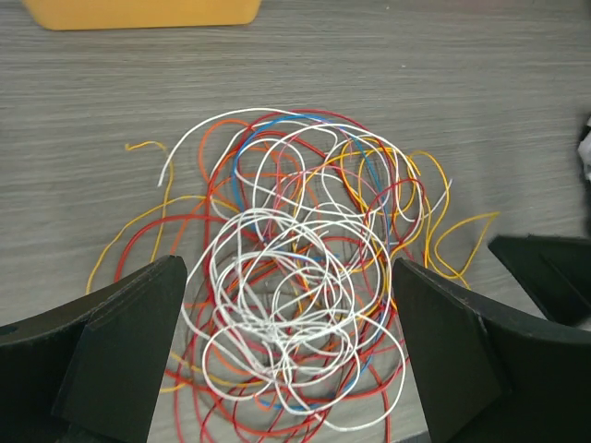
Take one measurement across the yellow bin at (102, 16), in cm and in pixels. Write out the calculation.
Physical size: about 16.8 cm
Edges: (32, 15), (255, 15)
Size in pixels = 255 - 32 = 223 px
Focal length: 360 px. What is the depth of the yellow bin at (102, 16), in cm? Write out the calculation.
Distance from the camera = focal length * physical size / size in pixels = 360 * 16.8 / 223 = 27.1 cm
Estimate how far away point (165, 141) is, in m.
0.300
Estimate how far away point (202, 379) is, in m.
0.293
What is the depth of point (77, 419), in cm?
7.6
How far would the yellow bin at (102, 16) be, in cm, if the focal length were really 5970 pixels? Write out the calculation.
Distance from the camera = focal length * physical size / size in pixels = 5970 * 16.8 / 223 = 449.8 cm
